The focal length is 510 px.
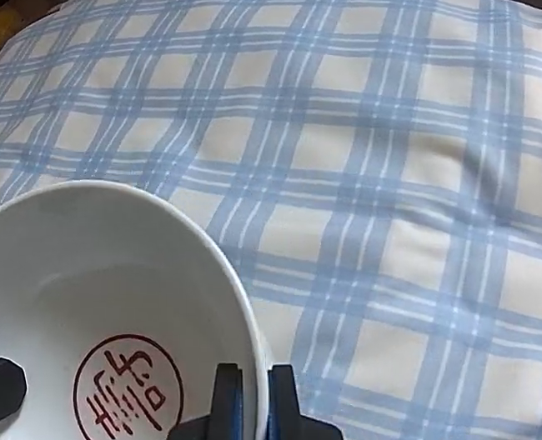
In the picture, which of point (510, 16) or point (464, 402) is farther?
point (510, 16)

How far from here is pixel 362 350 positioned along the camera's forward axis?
0.691 feet

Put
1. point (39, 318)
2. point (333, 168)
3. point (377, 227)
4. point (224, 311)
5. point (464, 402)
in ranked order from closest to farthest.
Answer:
point (224, 311) < point (39, 318) < point (464, 402) < point (377, 227) < point (333, 168)

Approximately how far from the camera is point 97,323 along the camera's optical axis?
0.506ft

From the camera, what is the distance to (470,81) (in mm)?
258

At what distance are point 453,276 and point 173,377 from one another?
0.13 meters

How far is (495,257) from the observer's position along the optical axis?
8.55 inches

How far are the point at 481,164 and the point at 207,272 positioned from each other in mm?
166

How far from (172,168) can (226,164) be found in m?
0.03

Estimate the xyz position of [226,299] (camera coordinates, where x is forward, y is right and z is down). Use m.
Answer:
(0.124, -0.011, 0.019)

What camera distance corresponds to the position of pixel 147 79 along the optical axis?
333mm

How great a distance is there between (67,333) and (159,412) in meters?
0.04

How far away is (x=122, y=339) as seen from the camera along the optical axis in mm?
153

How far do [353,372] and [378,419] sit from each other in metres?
0.02

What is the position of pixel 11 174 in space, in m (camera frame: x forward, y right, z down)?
(0.332, -0.184, -0.034)

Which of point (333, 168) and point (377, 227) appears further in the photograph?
point (333, 168)

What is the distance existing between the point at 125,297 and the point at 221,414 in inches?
2.65

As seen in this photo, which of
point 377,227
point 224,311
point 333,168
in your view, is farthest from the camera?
point 333,168

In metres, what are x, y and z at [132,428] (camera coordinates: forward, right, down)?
(0.146, -0.043, 0.064)

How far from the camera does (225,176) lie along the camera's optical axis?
0.910 feet

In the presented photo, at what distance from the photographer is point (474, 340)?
203 mm

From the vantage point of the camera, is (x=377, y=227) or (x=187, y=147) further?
(x=187, y=147)

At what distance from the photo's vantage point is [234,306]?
0.12 m
